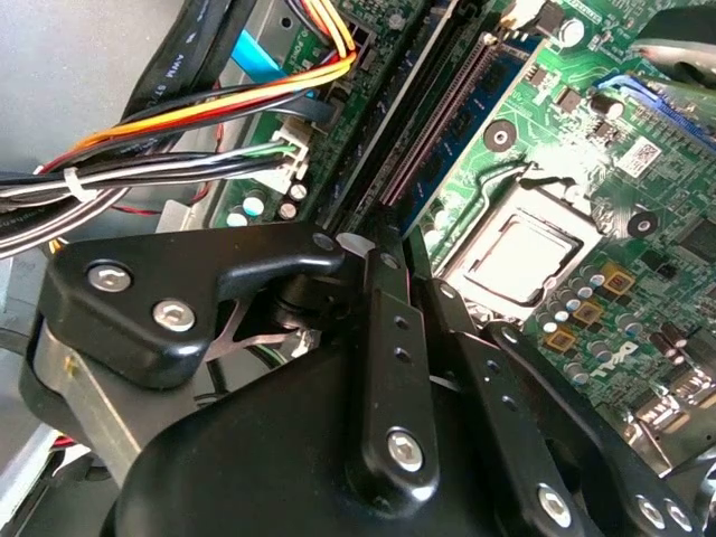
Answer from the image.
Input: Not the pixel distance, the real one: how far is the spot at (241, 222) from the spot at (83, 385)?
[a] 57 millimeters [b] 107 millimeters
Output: [b]
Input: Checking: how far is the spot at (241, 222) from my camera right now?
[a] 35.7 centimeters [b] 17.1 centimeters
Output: [b]
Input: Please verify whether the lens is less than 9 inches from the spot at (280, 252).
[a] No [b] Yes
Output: [b]
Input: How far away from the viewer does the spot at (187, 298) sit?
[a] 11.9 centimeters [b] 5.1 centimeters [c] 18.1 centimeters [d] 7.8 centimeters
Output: [d]
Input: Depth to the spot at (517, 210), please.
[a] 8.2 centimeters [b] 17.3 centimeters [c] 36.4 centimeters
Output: [b]
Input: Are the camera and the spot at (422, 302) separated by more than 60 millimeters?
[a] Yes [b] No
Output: [a]
